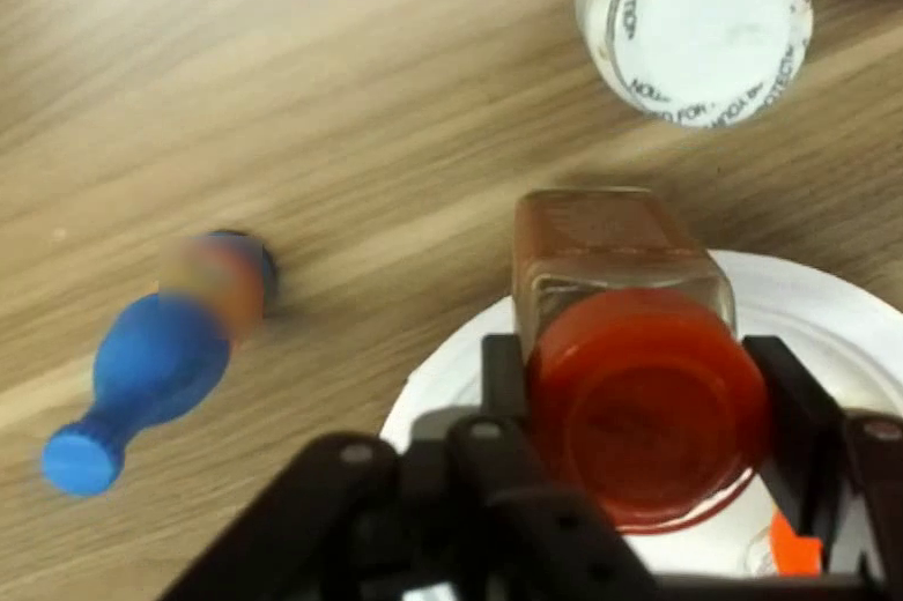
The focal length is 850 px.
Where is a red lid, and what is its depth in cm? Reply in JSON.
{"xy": [643, 372], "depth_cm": 14.7}
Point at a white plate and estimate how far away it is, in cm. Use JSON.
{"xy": [885, 369], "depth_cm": 26.8}
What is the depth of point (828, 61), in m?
0.25
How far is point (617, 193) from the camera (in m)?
0.22
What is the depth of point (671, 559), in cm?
32.8
